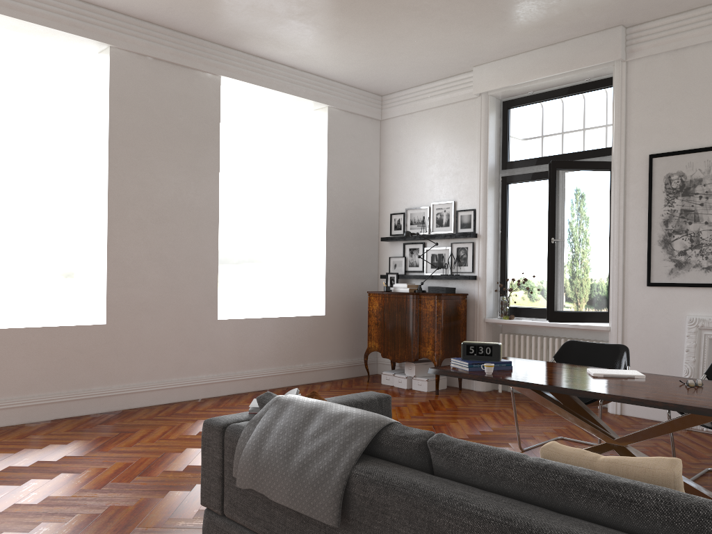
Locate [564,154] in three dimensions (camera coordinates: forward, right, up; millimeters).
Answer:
(7139, 2412, 1464)

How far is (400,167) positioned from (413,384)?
3.02m

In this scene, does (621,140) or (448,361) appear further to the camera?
(448,361)

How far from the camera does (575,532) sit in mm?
1771

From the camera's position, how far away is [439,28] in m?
6.45

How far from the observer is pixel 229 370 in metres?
7.17

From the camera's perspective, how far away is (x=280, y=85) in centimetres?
758

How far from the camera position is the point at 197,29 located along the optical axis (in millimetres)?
6556

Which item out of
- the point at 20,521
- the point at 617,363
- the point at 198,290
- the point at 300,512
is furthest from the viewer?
the point at 198,290

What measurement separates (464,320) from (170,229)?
3.64 metres

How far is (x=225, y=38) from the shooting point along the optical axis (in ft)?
22.3

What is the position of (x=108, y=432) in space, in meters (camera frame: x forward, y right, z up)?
(5.35, -2.15, -1.32)

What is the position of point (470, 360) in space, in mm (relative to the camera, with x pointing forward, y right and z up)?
(4297, 797, -558)

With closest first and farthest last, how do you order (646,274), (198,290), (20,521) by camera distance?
(20,521)
(646,274)
(198,290)

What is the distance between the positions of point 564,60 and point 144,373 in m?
5.62

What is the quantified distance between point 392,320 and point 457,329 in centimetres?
82

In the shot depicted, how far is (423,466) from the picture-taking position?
238cm

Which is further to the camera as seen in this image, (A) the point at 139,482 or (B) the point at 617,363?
(B) the point at 617,363

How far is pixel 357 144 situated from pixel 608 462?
7.06 m

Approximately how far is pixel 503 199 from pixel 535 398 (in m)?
4.10

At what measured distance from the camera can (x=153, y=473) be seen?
4.26 m

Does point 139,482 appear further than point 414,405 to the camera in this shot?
No

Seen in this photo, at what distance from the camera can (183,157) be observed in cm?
672
